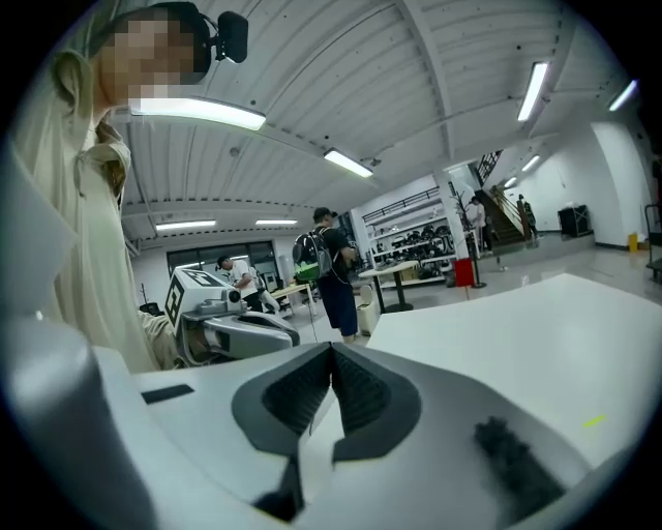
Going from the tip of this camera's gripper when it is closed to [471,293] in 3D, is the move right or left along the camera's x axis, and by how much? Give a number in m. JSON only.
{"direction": "right", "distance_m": 2.139}

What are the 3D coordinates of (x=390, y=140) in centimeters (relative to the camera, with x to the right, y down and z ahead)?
(98.8, -214.3, 215.2)

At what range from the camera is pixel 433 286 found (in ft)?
9.39

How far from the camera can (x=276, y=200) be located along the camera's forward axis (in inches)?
127.71

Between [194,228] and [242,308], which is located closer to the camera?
[242,308]

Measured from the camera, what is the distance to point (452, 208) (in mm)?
2447

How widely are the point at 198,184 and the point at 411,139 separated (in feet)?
12.06

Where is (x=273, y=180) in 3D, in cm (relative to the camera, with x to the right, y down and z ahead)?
(-107.6, -155.4, 254.6)

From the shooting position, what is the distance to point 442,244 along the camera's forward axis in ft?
8.71

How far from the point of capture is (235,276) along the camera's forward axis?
197.1 centimetres

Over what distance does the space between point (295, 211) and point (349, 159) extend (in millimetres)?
2106

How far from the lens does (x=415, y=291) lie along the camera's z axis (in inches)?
116.75

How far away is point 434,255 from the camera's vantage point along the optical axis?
2.81m

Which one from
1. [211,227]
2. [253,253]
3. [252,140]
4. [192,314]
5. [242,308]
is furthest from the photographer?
[253,253]

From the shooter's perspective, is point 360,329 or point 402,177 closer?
point 360,329

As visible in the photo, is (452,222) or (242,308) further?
(452,222)

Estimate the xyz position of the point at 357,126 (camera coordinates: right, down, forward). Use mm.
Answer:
(356, -1997, 1792)

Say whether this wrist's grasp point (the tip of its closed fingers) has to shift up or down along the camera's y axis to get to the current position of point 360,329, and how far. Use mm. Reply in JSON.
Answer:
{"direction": "down", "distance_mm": 776}

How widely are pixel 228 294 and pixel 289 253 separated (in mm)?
4737

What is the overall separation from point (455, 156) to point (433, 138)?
97.0 cm

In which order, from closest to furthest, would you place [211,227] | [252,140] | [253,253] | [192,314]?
1. [192,314]
2. [252,140]
3. [211,227]
4. [253,253]

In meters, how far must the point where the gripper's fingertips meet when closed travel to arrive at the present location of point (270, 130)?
2.29

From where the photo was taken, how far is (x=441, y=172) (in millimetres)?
2553

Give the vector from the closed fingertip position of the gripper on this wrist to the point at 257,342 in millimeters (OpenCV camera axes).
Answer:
(-63, 18, 21)

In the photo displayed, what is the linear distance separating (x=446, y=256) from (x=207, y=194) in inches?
178.66

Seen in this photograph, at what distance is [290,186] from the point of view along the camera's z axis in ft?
9.48

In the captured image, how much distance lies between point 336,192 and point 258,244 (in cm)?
283.0
